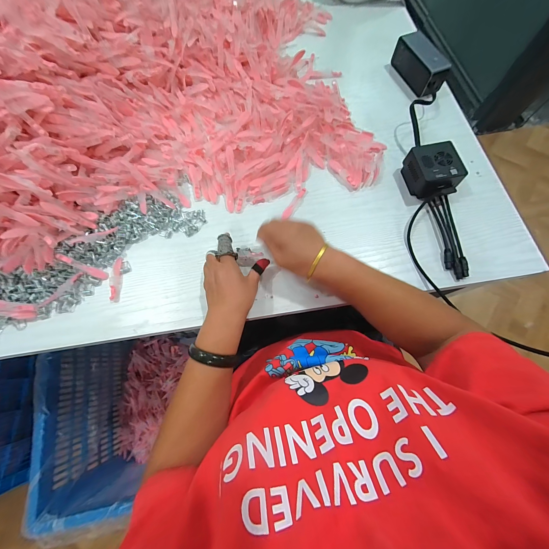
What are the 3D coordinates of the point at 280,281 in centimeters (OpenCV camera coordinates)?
(1.1, 1.2, 40.4)

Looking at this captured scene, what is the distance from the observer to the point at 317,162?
483 millimetres

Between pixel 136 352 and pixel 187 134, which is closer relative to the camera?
pixel 187 134

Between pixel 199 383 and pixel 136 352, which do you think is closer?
pixel 199 383

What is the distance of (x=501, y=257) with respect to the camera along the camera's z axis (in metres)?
0.399

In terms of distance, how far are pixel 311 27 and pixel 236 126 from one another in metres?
0.397

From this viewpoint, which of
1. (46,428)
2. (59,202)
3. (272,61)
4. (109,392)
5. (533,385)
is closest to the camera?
(533,385)

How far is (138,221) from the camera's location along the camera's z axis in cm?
43.9

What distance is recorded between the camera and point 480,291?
1100mm

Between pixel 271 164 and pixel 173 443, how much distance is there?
46.2 cm

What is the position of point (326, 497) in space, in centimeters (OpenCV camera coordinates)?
(4.0, 17.1, 18.4)

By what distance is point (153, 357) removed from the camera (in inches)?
39.51

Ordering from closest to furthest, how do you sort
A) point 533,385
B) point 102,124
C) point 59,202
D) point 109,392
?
point 533,385, point 59,202, point 102,124, point 109,392

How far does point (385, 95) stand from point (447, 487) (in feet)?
2.170

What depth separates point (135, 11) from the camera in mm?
501

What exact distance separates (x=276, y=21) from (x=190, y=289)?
0.694m

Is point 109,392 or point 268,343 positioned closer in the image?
point 268,343

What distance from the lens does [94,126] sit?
438mm

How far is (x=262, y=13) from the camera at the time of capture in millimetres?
578

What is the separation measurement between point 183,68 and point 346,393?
70.9cm

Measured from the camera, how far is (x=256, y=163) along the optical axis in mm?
444

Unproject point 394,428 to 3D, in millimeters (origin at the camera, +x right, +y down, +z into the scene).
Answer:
(108, 138, 216)

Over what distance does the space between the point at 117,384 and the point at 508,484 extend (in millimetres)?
1170
